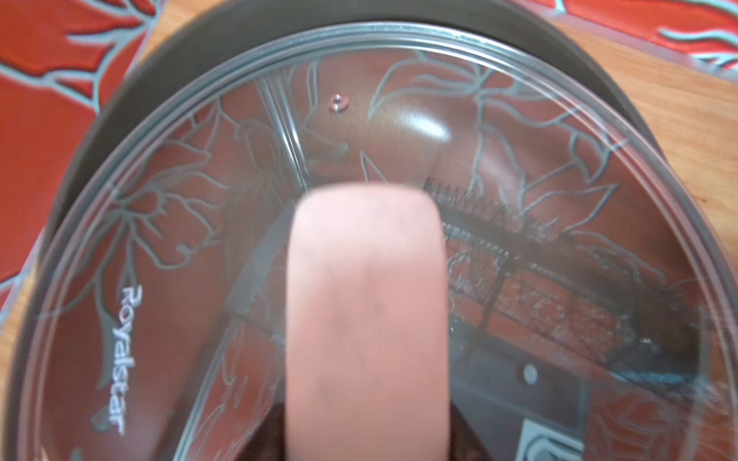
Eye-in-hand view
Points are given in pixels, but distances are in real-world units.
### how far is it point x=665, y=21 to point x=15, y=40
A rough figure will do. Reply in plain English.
It's about 0.49 metres.

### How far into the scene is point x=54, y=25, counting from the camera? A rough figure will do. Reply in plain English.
The depth is 0.24 metres.

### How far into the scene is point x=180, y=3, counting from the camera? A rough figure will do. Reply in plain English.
Roughly 0.30 metres.

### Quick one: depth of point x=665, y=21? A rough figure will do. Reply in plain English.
Somewhere near 0.27 metres.

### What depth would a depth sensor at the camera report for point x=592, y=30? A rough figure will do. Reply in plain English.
0.28 metres.

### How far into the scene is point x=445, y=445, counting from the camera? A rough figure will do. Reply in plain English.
I'd estimate 0.07 metres.

